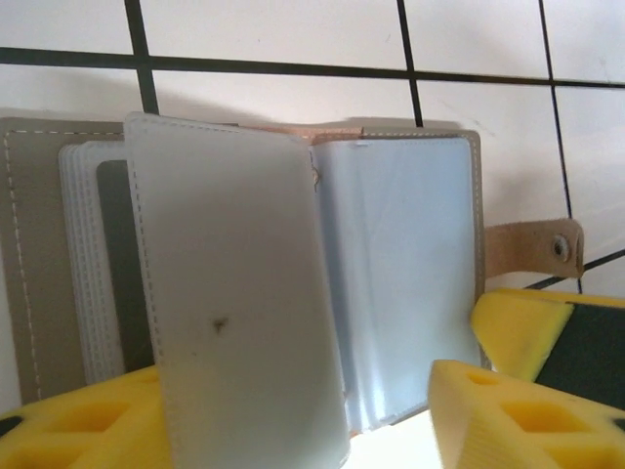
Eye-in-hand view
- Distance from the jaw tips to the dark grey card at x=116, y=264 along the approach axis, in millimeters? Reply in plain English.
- Ignoring sideways offset, the dark grey card at x=116, y=264 is ahead of the fingertips along the tool axis by 9 millimeters.
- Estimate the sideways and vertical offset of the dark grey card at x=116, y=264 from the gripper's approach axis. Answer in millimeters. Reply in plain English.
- To center the dark grey card at x=116, y=264 on the tool axis, the gripper moves 47 millimeters to the left and 26 millimeters up.
